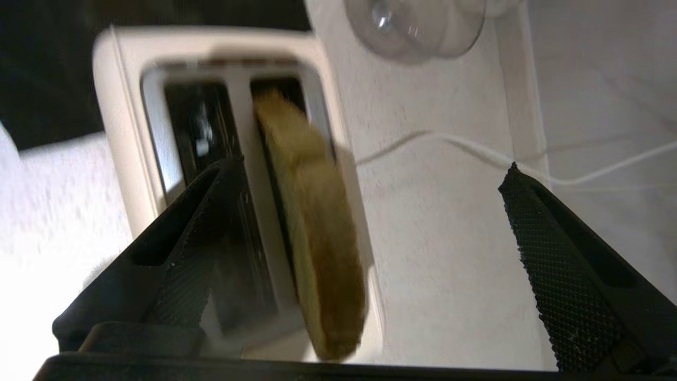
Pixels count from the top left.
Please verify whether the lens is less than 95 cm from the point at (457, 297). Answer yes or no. yes
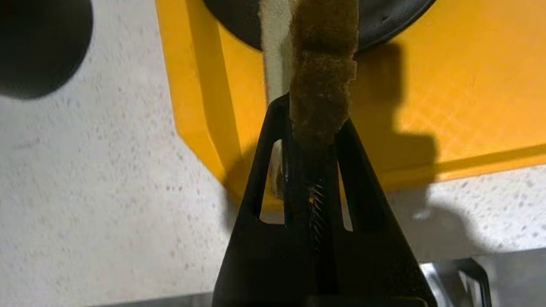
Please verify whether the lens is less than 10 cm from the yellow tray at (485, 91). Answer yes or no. no
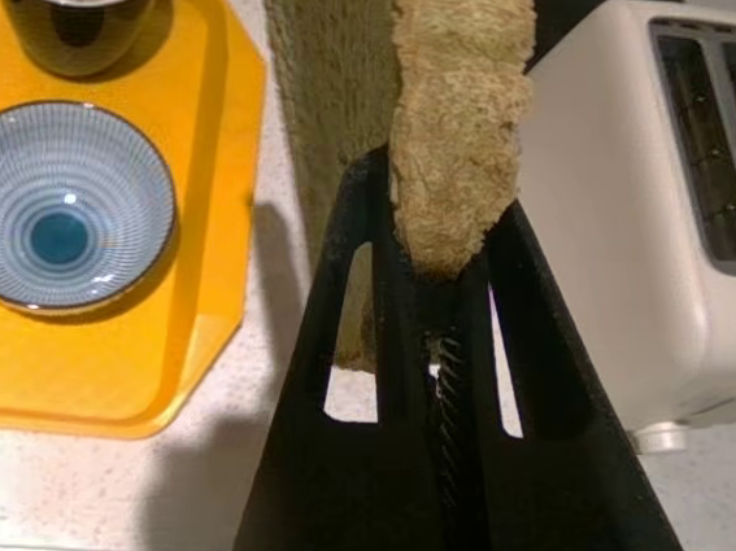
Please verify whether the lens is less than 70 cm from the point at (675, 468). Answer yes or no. yes
